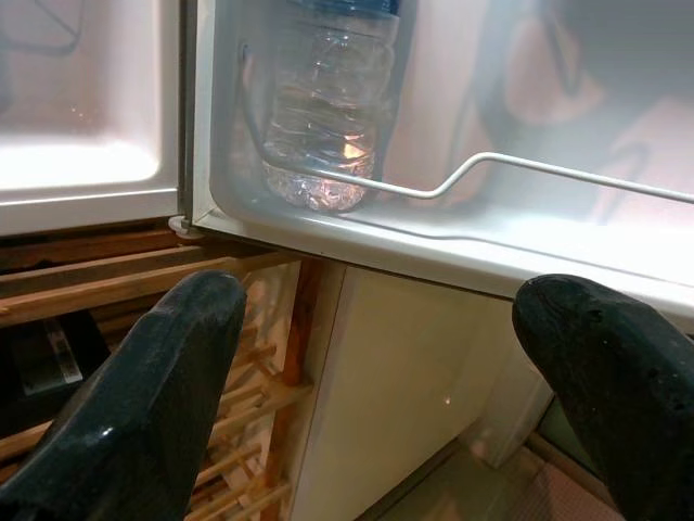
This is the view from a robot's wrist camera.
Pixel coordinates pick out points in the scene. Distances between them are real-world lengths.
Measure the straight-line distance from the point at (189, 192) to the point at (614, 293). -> 27.3 centimetres.
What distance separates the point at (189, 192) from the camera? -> 29.9 centimetres.
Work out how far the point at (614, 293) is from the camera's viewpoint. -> 8.1 centimetres.
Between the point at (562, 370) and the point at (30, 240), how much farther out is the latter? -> 18.2 centimetres.
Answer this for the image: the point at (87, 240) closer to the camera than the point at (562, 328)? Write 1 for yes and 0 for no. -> 0
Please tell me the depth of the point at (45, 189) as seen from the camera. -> 25.8 centimetres.
